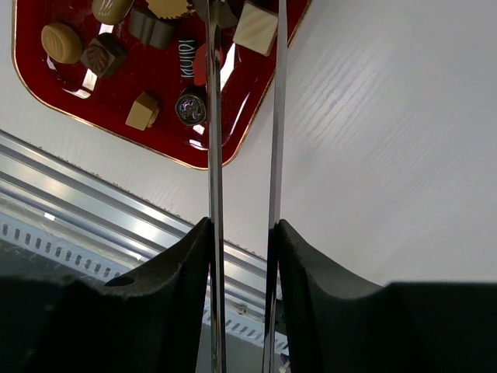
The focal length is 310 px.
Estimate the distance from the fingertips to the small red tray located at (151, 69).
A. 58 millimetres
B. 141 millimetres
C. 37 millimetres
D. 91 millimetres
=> B
